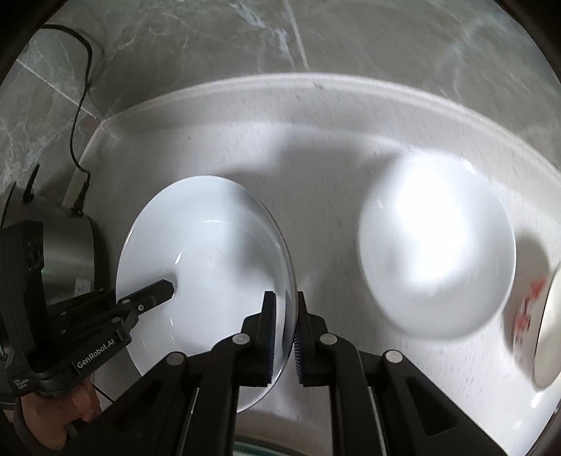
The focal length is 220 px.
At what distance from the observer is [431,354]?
133 mm

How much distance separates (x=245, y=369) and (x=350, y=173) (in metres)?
0.179

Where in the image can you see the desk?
(315,168)

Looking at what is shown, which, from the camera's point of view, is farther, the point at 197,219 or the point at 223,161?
the point at 223,161

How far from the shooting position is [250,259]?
0.156 metres

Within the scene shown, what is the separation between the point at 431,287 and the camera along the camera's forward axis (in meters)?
0.146

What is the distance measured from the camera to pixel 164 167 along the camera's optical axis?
0.838 feet

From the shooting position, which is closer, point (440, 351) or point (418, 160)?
point (440, 351)

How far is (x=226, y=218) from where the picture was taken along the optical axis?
6.03 inches

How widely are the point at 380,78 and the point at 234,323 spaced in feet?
0.767

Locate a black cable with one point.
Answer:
(79,105)

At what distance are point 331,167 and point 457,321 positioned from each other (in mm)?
186

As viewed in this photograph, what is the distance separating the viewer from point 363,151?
0.186 m

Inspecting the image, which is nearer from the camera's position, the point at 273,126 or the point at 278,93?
the point at 278,93

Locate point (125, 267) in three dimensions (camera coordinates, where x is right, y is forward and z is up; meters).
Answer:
(-0.133, 0.148, -0.020)

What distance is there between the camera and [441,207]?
15.6 centimetres

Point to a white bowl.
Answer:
(434, 253)

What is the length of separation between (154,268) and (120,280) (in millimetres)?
35

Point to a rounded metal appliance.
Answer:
[66, 241]

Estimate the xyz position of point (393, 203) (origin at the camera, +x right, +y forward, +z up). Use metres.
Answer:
(0.098, 0.169, 0.035)

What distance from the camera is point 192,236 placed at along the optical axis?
162mm
